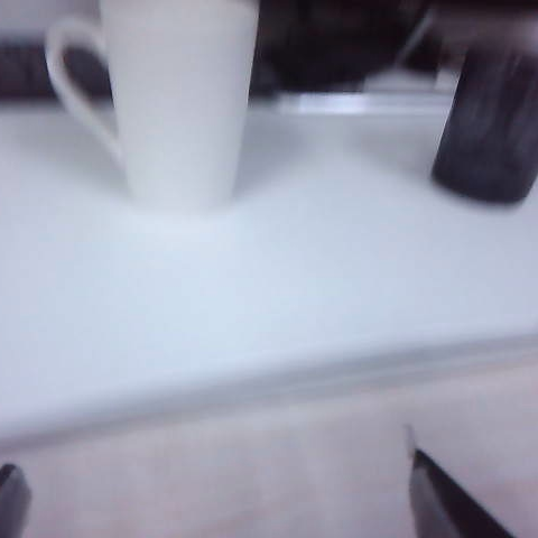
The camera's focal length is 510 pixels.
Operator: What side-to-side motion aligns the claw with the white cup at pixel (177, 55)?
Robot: Should be 3.5 cm left.
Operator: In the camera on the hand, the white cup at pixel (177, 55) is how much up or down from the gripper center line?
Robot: Should be 5.0 cm up.
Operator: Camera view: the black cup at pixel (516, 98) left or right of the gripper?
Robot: Right!
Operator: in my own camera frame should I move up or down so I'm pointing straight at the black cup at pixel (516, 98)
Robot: Up, in the image.
